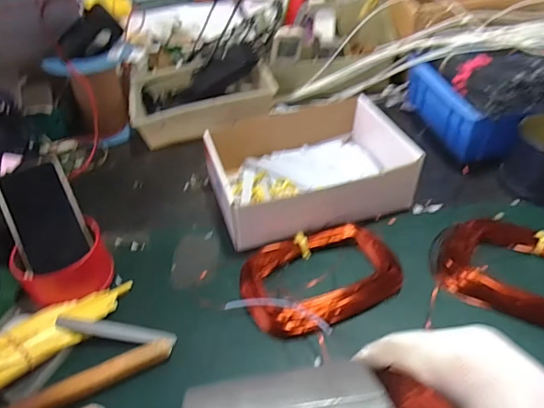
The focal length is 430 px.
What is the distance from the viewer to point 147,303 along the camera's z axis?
0.485 meters

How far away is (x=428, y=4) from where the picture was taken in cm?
72.1

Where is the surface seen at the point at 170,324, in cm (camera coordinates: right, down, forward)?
(-11.6, 13.6, 46.7)

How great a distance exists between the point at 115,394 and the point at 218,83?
0.541 meters

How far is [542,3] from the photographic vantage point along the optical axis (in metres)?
0.691

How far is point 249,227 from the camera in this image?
0.535 metres

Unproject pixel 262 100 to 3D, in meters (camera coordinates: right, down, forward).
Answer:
(-0.020, -0.171, 0.717)

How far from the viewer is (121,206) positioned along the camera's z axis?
0.615 meters

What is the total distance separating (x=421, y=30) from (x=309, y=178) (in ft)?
1.059

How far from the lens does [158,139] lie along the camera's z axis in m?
0.708

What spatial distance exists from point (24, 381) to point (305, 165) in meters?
0.453

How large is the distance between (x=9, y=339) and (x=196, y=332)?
0.198 meters

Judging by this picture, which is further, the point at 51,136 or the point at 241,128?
the point at 51,136

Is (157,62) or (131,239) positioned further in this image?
(157,62)

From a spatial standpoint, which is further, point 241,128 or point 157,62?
point 157,62

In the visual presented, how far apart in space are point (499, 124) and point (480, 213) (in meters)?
0.127

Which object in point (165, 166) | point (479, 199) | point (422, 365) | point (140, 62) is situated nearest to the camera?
point (422, 365)

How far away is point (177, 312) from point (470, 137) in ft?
1.487

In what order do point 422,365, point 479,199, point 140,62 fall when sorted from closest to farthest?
point 422,365 < point 479,199 < point 140,62

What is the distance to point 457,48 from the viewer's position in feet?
2.248

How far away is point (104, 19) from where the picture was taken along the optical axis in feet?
2.221

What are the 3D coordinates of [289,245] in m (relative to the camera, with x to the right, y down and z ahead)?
(0.018, 0.050, 0.520)

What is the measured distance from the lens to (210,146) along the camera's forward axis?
22.56 inches
